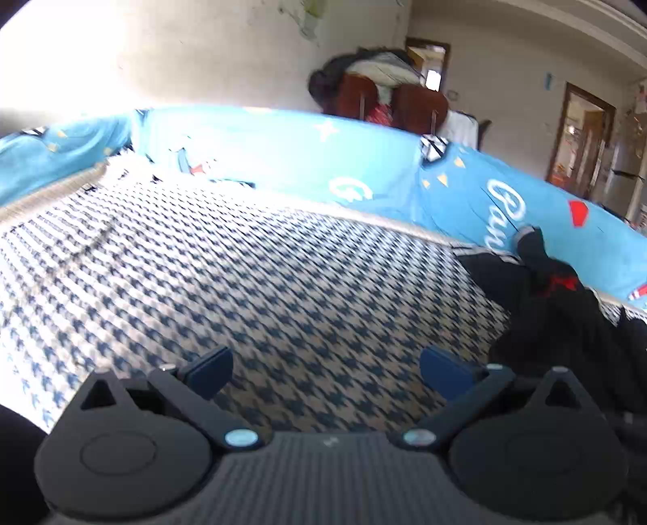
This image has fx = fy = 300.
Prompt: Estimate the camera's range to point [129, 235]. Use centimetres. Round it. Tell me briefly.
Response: Looking through the camera, point [129, 235] is about 36 centimetres away.

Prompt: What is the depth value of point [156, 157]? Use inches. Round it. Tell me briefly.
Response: The camera is separated from point [156, 157] by 24 inches.

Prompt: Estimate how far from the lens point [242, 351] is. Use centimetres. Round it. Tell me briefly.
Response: Point [242, 351] sits 25 centimetres from the camera.

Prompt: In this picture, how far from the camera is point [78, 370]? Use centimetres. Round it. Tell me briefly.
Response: The camera is separated from point [78, 370] by 18 centimetres.

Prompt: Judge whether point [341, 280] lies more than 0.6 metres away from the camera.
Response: No

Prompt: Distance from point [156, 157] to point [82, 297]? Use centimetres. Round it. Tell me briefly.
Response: The direct distance between point [82, 297] and point [156, 157] works out to 51 centimetres.

